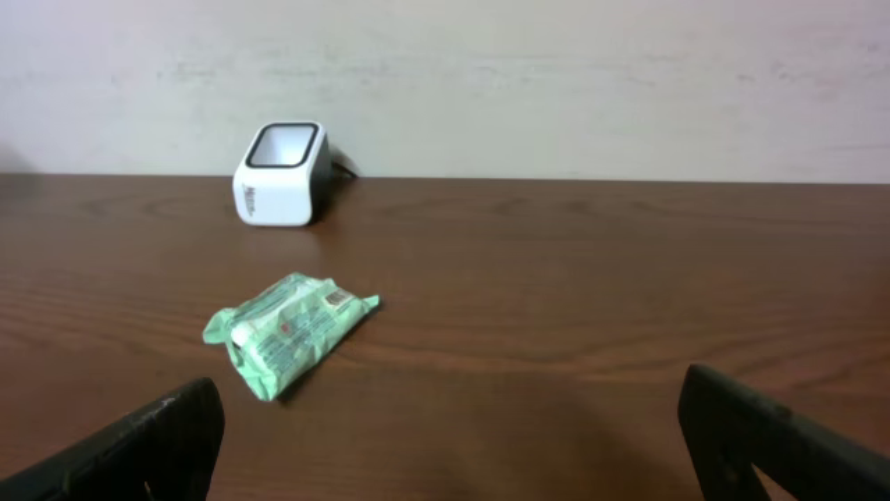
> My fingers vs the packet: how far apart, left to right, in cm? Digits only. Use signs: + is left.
+11.0
